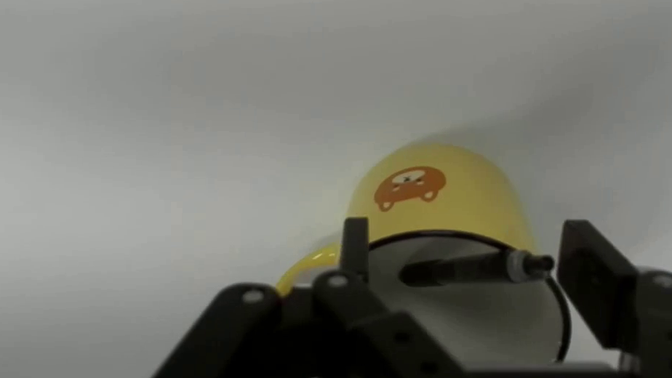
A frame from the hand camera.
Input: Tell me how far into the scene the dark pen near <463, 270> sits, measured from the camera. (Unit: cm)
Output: 20.1 cm or so.
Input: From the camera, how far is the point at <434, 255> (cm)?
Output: Somewhere near 25.9 cm.
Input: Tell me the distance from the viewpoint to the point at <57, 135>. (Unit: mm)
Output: Estimated at 275 mm.
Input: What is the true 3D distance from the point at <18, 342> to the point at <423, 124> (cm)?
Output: roughly 29.9 cm
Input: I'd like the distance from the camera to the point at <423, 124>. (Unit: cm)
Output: That's 24.7 cm.
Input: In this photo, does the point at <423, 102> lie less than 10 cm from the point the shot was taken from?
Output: no
